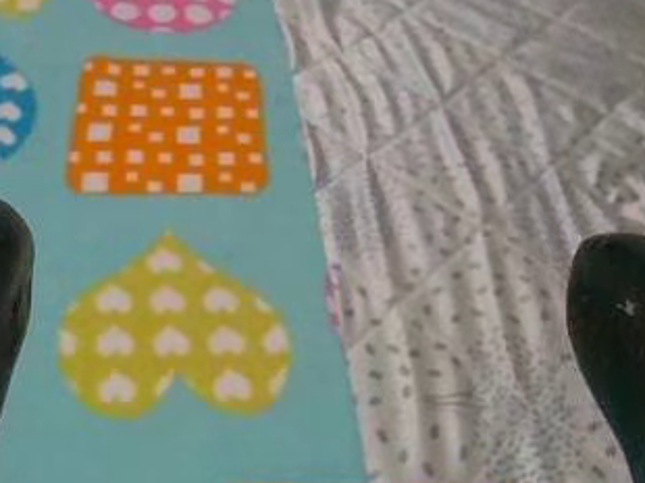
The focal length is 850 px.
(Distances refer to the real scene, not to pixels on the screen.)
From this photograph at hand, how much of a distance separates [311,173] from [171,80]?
0.129 m

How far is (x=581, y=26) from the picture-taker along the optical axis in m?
0.762

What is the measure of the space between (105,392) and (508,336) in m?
0.237

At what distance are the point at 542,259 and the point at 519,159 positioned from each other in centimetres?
9.5

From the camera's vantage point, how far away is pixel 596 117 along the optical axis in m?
0.676

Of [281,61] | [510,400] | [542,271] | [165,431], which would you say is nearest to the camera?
[165,431]

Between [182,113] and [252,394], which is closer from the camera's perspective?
[252,394]

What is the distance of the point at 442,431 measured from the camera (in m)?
0.465

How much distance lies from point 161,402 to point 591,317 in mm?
362

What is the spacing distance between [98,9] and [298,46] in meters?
0.159

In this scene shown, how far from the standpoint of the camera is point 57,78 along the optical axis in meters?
0.582

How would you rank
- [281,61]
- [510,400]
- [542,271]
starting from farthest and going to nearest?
[281,61] → [542,271] → [510,400]

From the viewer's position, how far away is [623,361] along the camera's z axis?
93 mm

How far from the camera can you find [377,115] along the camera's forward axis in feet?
2.055

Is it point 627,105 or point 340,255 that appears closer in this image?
point 340,255

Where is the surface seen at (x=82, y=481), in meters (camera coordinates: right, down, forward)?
(-0.114, 0.114, 0.399)

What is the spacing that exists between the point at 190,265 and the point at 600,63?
0.422m

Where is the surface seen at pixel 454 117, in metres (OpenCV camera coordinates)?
(0.098, -0.094, 0.642)

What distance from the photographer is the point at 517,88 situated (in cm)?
68.1

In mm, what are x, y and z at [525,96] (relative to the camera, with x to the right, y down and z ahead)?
(159, -115, 677)

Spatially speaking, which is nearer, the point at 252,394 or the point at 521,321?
the point at 252,394

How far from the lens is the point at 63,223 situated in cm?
50.1

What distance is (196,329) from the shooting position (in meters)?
0.470
